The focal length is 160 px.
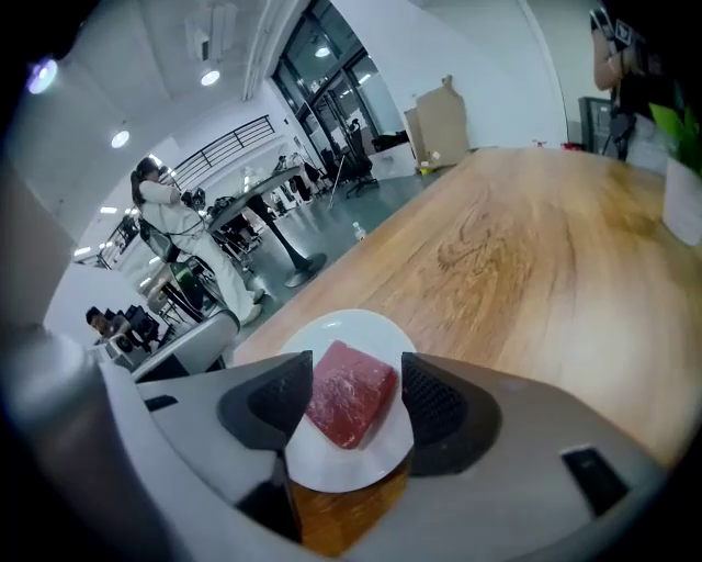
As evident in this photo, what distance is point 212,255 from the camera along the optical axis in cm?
100.3

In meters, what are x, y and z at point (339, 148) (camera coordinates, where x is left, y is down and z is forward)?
(0.407, -3.575, 3.980)

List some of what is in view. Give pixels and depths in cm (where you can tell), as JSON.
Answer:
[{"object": "wooden worktop", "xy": [525, 254]}, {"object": "white plate", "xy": [353, 327], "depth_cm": 16.9}]

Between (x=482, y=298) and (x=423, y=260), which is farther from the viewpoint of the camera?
(x=423, y=260)

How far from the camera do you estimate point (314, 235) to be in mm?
2189

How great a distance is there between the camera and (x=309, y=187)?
485.8 centimetres

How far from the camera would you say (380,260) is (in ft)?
0.81

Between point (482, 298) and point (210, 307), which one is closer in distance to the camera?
point (482, 298)

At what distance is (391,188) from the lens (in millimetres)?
2386

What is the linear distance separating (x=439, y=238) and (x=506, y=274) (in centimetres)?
10.6

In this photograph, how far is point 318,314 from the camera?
22.0 cm

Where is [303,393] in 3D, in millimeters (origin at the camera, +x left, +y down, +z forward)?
(28, 65, 79)

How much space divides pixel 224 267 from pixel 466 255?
4.740 feet

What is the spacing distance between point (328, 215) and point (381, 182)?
50.21 inches

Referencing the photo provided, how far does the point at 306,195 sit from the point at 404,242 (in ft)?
18.23

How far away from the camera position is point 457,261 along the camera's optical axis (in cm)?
17.5

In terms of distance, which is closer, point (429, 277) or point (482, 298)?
point (482, 298)

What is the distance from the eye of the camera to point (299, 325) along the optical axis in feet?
0.73
